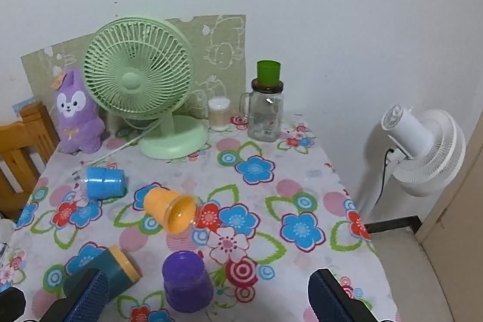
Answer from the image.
- Left or right: which way does the orange cup located at (175, 209) travel to reach the blue cup located at (102, 182) in this shot?
= left
- Is the 3cm finger gap too small to fit the orange cup located at (175, 209)?
= yes
- The orange cup located at (175, 209) is the goal: which vertical direction on screen gets the purple plush toy there?
= down
- The purple plush toy is staying where it is; to get the purple cup located at (189, 291) there, must it go farther from the camera or closer to it?
= farther
- To get to the orange cup located at (175, 209), what vertical direction in the photo does the white fan located at (427, 159) need to move in?
= down
